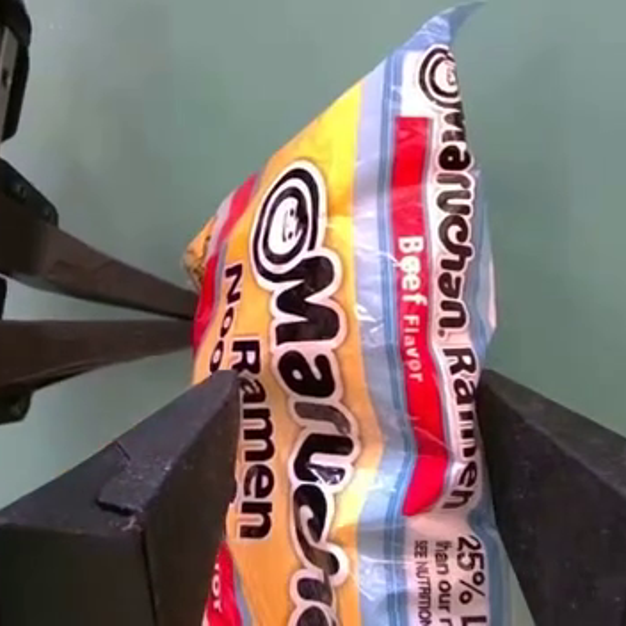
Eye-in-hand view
1. How far do I need to slide sideways to line up with the beef-flavor Maruchan packet at column 358, row 342, in millimeters? Answer in JSON. Positive means right.
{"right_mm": -3}
2. Depth estimate for the beef-flavor Maruchan packet at column 358, row 342, please. (in millimeters) Answer in JSON.
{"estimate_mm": 99}
3. What's the vertical misalignment between the gripper heading and the beef-flavor Maruchan packet at column 358, row 342, seen in the wrist cam, in millimeters? Answer in JSON. Count up as positive.
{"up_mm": 15}
